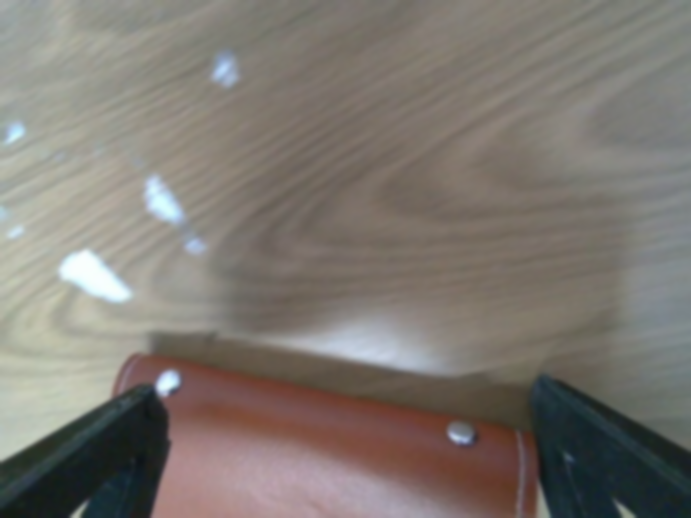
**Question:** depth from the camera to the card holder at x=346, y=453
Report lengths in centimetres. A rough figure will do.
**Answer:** Roughly 10 centimeters

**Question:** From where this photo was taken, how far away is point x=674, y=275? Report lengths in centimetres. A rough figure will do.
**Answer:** Roughly 8 centimeters

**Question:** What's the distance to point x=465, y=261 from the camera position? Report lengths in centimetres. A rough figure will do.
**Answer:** Roughly 9 centimeters

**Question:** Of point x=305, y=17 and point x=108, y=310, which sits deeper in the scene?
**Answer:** Point x=108, y=310

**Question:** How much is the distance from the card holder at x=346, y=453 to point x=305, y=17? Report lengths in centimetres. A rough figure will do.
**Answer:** Roughly 10 centimeters

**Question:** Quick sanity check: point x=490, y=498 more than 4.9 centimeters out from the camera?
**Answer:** Yes

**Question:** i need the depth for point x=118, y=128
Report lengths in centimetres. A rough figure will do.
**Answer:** Roughly 10 centimeters

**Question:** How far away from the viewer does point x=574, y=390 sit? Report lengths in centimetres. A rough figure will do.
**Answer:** Roughly 9 centimeters

